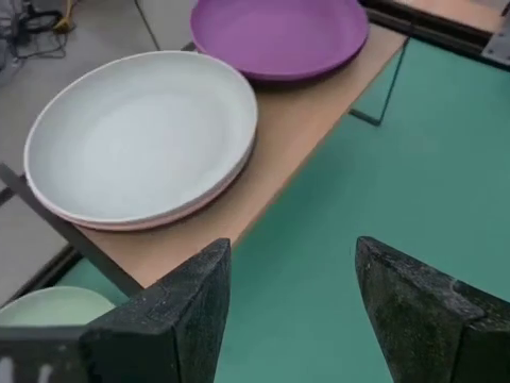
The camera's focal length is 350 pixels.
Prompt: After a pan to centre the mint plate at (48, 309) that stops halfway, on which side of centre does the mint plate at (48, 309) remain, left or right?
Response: left

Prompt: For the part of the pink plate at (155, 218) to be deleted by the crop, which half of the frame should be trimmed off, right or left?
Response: left

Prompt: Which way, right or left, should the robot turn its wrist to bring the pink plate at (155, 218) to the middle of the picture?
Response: left

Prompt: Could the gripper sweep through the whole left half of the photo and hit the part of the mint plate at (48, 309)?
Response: yes

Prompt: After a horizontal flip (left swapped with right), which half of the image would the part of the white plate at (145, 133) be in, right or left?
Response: right

